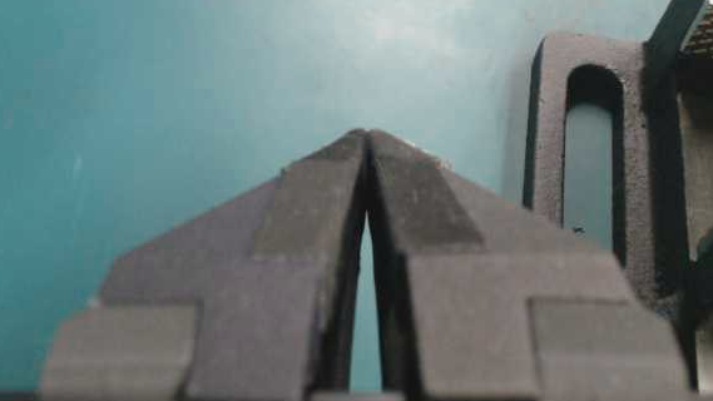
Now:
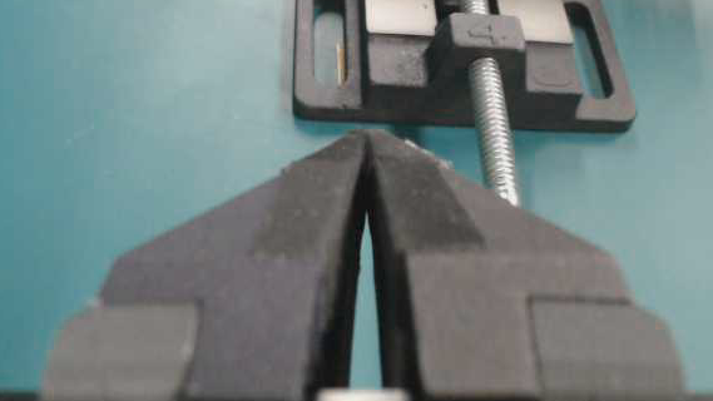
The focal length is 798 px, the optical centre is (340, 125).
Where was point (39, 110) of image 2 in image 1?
out of view
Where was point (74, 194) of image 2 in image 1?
out of view
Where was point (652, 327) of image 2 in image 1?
on the gripper
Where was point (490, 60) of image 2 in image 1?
out of view
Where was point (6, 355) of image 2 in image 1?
out of view
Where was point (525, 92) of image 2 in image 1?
out of view
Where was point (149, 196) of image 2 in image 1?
out of view
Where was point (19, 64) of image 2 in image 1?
out of view
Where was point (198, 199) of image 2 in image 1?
out of view
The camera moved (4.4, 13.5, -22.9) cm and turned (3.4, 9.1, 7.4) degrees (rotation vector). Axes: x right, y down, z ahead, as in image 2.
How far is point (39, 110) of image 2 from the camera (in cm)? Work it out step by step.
Same point in image 1: out of view, so can't triangulate
Depth by eye: about 36.2 cm
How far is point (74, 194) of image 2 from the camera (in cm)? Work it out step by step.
Same point in image 1: out of view, so can't triangulate
Depth by eye: about 33.4 cm
